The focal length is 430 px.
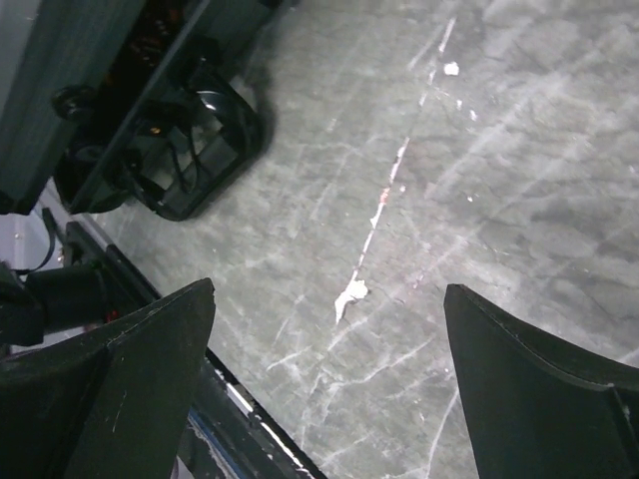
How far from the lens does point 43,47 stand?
23.1 centimetres

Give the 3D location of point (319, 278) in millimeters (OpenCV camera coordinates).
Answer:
(1, 24, 267)

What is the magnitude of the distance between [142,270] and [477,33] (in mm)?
357

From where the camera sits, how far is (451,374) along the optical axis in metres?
0.21

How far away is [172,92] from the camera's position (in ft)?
0.95

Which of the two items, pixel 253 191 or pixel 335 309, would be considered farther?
pixel 253 191

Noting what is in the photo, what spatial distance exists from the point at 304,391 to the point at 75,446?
22.3 centimetres

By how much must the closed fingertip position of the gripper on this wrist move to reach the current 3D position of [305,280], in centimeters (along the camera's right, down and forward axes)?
(-1.2, 0.8, 12.7)

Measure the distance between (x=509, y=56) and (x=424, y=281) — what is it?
111 mm

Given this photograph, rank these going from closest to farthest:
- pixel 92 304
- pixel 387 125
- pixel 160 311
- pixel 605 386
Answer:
1. pixel 605 386
2. pixel 160 311
3. pixel 387 125
4. pixel 92 304

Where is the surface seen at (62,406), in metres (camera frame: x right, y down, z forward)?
(-0.042, 0.027, 0.073)

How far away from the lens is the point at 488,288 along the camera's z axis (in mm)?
196

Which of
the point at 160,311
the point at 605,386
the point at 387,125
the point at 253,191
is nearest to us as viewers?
the point at 605,386

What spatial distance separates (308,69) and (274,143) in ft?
0.17

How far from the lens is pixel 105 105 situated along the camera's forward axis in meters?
0.28

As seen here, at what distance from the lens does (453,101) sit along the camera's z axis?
197 mm

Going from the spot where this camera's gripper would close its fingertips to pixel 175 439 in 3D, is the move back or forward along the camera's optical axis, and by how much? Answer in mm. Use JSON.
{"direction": "back", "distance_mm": 30}

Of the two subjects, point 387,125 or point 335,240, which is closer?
point 387,125

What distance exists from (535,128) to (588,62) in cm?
3.0

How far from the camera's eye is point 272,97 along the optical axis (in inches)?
10.93

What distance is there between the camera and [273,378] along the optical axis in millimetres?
308

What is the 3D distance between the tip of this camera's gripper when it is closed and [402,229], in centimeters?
8.8

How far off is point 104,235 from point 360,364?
0.34 meters

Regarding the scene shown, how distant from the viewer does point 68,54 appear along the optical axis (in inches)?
9.41

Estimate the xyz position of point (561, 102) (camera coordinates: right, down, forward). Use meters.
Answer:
(0.097, -0.055, 0.167)

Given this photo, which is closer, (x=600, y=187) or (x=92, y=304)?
(x=600, y=187)

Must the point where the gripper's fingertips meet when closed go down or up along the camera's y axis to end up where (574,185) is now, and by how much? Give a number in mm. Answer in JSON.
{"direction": "up", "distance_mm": 40}
